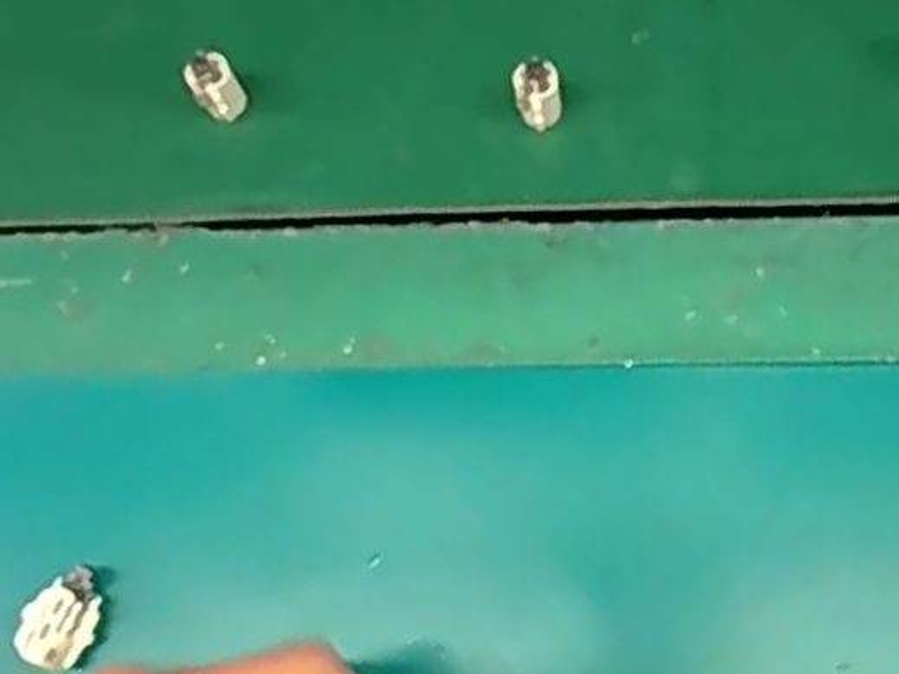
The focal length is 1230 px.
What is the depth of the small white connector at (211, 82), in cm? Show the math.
Edges: (196, 52), (237, 121)
Actual size ~ 2.7 cm
Apparent size = sqrt((237 - 196)**2 + (121 - 52)**2) = 80 px
Depth = focal length * actual size / apparent size = 1230 * 2.7 / 80 = 41.5 cm
